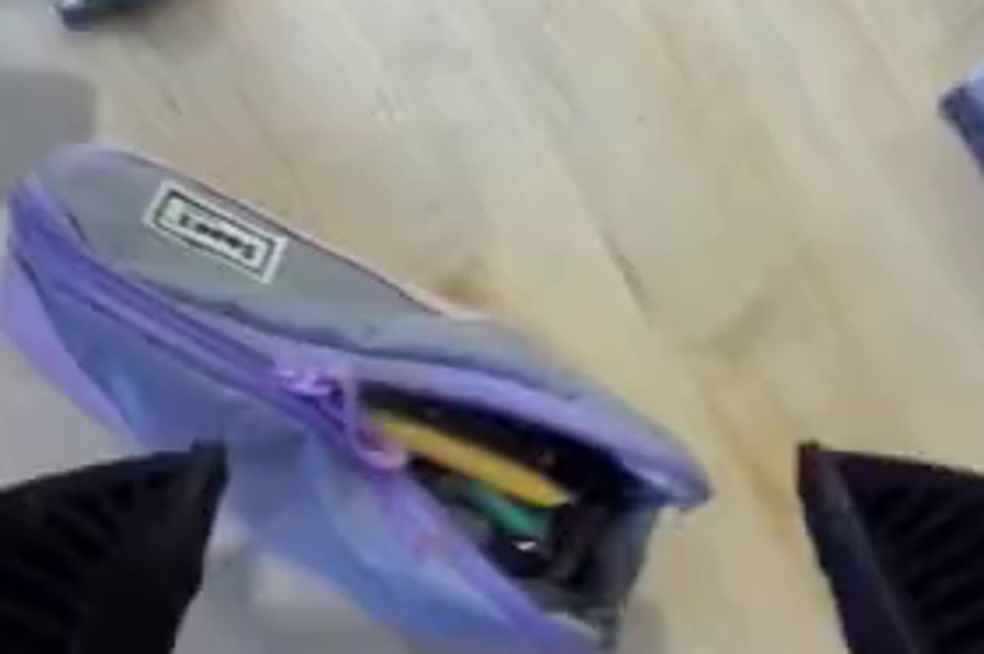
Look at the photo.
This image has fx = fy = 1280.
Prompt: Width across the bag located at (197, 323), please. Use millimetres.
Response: ~86 mm.

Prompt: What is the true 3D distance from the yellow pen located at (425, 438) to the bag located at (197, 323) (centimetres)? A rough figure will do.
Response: ~8 cm.

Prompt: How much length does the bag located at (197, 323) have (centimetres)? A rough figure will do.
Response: ~21 cm.

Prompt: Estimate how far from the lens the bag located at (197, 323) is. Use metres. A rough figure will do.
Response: ~0.33 m.

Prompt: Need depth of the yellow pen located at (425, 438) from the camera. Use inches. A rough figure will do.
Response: ~15 in.

